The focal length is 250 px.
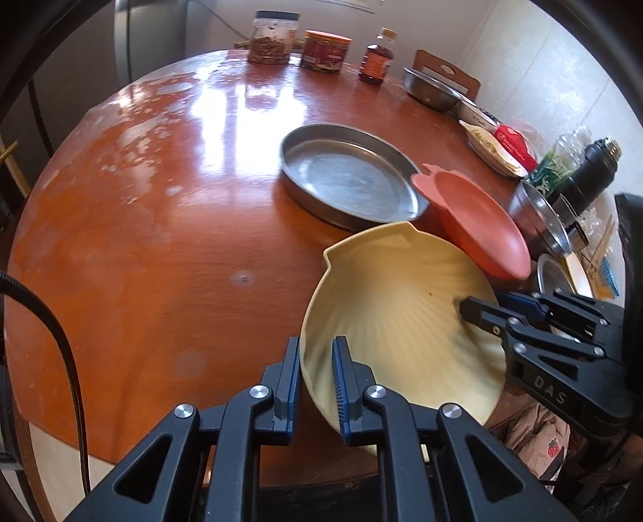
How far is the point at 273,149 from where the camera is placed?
212 millimetres

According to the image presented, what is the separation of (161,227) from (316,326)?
0.129 m

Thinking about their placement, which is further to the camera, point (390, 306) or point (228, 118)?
point (228, 118)

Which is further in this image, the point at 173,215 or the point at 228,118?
the point at 228,118

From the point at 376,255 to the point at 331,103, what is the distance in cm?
28.6

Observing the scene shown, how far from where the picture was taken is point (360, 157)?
233 mm

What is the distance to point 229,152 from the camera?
19.8 cm

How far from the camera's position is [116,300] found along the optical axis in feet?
0.384

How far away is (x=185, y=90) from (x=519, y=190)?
19.20 inches

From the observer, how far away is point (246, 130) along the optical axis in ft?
0.725

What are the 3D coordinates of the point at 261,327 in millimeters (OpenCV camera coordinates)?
(-33, 27, 136)

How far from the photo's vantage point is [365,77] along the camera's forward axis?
406mm

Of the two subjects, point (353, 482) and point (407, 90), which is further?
point (407, 90)

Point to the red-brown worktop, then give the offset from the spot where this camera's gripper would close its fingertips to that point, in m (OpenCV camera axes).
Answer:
[160, 200], offset (-0.124, -0.097, 0.027)

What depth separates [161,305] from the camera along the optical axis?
0.125 meters

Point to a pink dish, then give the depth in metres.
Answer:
[482,224], 0.213 metres

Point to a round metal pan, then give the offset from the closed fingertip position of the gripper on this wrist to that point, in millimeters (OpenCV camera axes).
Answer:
(349, 176), offset (28, -132, 85)

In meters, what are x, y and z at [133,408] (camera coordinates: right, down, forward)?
(-0.103, 0.071, 0.094)

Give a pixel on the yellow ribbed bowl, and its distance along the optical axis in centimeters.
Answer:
(394, 317), 15.5 centimeters

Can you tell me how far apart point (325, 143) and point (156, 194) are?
0.552 feet

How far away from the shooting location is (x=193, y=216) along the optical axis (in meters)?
0.158
